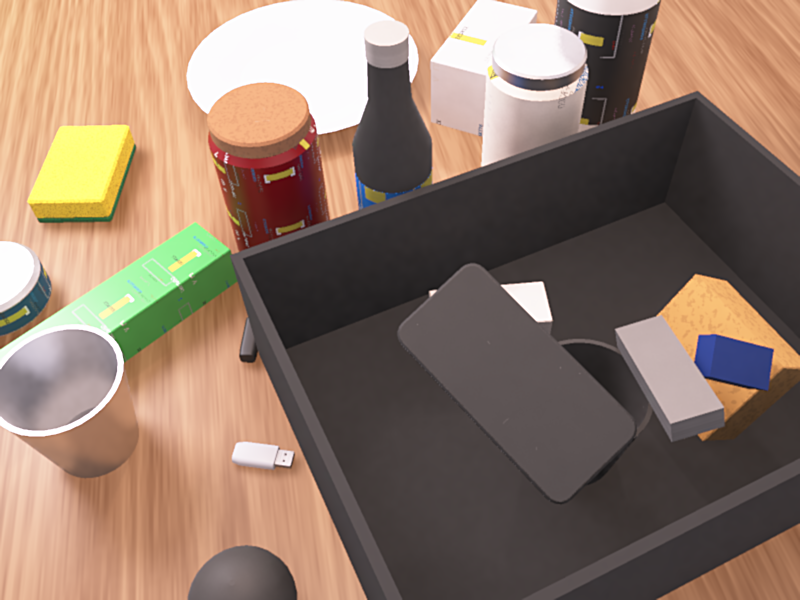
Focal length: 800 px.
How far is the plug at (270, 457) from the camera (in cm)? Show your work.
Actual size ≈ 4.3 cm
Opposite edges: (234, 452), (292, 460)
Apparent size = √((292 − 234)² + (460 − 452)²) = 59 px
Depth = focal length × actual size ÷ apparent size = 800 × 4.3 ÷ 59 = 58.3 cm
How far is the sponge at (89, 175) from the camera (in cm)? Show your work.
Actual size ≈ 7.7 cm
Opposite edges: (45, 161), (122, 187)
Apparent size = √((122 − 45)² + (187 − 161)²) = 81 px
Depth = focal length × actual size ÷ apparent size = 800 × 7.7 ÷ 81 = 76.0 cm
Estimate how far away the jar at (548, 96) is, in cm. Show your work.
Actual size ≈ 7.9 cm
Opposite edges: (486, 93), (583, 99)
Apparent size = √((583 − 486)² + (99 − 93)²) = 97 px
Depth = focal length × actual size ÷ apparent size = 800 × 7.9 ÷ 97 = 65.2 cm
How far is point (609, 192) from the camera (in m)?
0.693
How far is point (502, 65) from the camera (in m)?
0.642
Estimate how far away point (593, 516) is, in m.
0.553
